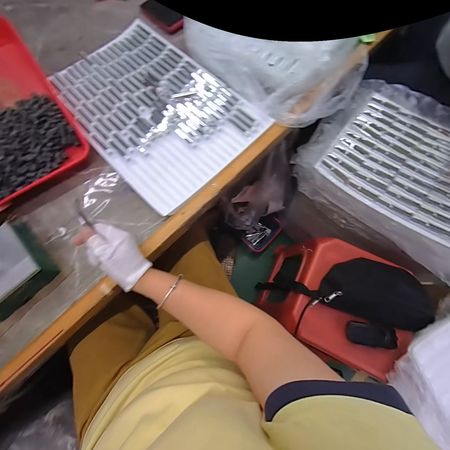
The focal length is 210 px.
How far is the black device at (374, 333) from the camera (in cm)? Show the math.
Edges: (345, 329), (397, 340)
True size: about 13.1 cm
Size in the image = sqrt((397 - 345)^2 + (340 - 329)^2) = 53 px
Depth = focal length * true size / size in the image = 210 * 13.1 / 53 = 51.9 cm
